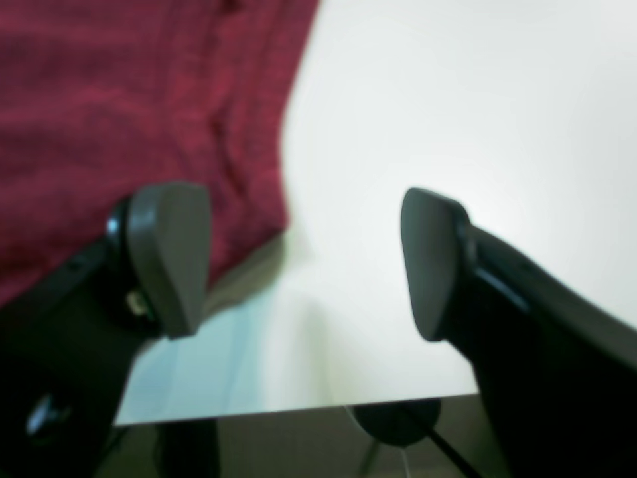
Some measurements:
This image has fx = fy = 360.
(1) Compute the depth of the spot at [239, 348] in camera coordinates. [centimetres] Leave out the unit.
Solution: 16.5
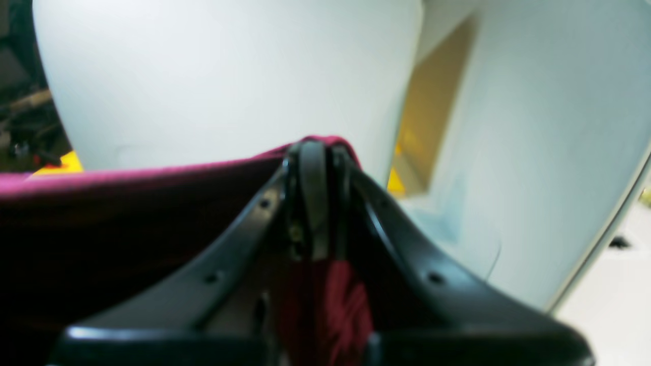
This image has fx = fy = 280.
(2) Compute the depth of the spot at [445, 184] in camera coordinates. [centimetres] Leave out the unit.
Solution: 57.2
